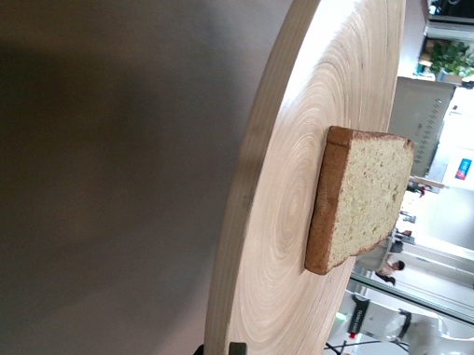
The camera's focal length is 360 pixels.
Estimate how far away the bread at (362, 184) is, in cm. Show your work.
Physical size ≈ 9.4 cm
Edge pixels: (349, 257), (373, 131)
Size in pixels = √((373 - 349)² + (257 - 131)²) = 128 px
Distance = focal length × physical size / size in pixels = 360 × 9.4 / 128 = 26.4 cm
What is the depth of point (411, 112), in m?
0.934
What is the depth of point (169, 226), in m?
0.286
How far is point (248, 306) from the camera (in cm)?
18.5
